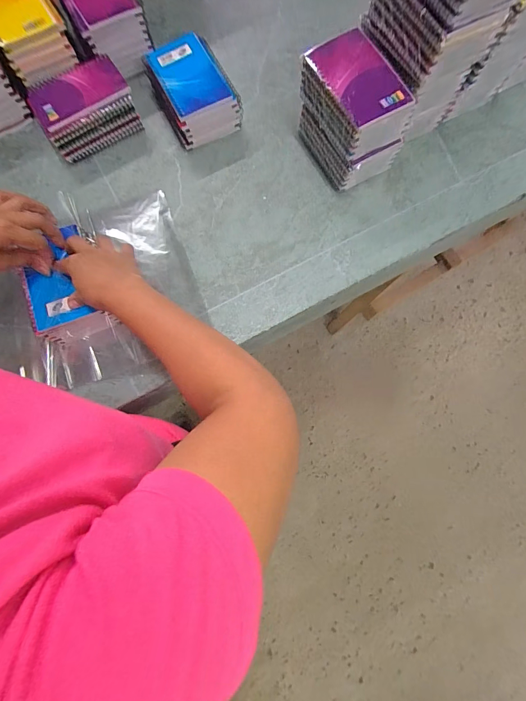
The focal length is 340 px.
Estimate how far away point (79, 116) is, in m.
0.517
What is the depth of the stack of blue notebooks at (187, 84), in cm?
53.1
